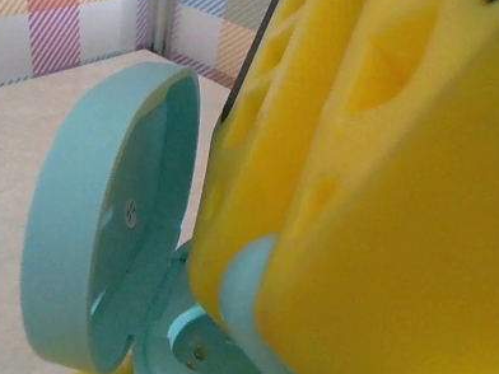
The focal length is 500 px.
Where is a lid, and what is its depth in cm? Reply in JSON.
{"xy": [74, 270], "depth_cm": 5.2}
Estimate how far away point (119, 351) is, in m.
0.071
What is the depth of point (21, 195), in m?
0.487
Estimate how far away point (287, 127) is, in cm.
6.4
